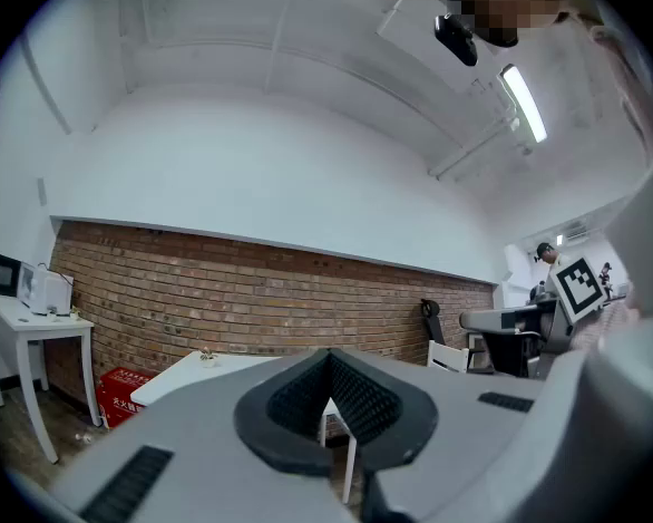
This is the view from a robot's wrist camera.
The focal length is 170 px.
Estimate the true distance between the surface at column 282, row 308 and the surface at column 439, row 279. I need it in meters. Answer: 1.62
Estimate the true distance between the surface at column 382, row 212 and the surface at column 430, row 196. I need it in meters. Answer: 0.92
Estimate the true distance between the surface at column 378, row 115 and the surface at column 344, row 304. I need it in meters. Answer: 2.06
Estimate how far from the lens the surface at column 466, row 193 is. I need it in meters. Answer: 2.30
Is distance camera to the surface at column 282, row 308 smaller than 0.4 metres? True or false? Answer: false
